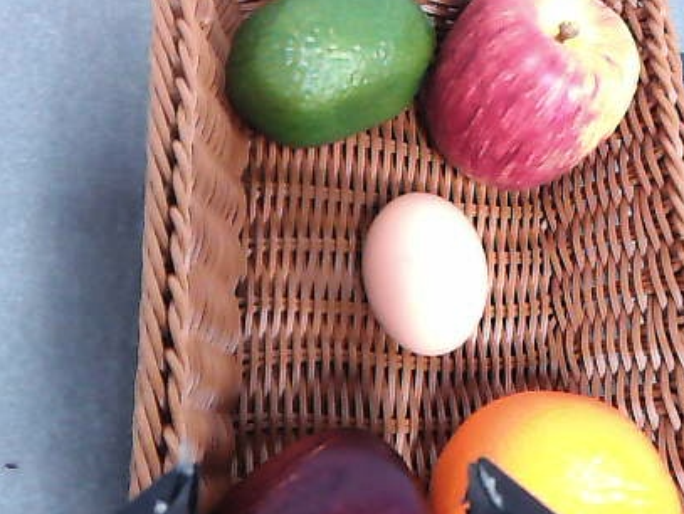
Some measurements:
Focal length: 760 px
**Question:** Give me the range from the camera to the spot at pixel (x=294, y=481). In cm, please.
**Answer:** The camera is 20.8 centimetres from the spot at pixel (x=294, y=481).

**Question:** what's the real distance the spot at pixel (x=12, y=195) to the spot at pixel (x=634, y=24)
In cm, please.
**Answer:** Around 24.6 centimetres.

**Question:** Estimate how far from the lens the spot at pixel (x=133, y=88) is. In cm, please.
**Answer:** 30.4 centimetres, roughly.

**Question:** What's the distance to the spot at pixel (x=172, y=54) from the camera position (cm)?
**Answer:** The camera is 24.0 centimetres from the spot at pixel (x=172, y=54).

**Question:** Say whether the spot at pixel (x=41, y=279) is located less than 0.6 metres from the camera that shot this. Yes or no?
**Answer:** yes

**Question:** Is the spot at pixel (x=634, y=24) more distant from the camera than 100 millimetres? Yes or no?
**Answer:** yes

